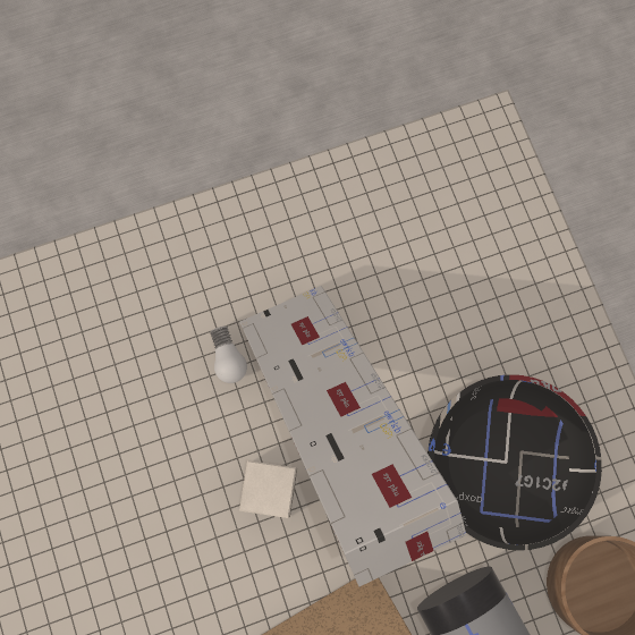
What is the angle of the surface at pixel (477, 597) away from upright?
74 degrees

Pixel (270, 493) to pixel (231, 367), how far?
7.9 cm

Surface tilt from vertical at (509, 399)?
46 degrees

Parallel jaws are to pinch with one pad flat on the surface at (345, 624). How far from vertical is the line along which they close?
39 degrees

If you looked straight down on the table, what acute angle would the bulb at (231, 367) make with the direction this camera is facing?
20 degrees

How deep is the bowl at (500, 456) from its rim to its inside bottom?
2.7 cm

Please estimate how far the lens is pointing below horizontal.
78 degrees

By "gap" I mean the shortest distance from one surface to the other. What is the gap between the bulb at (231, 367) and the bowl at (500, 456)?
11.8 cm

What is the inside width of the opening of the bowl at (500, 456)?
9.3 cm

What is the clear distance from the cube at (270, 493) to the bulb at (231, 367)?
4.9 cm

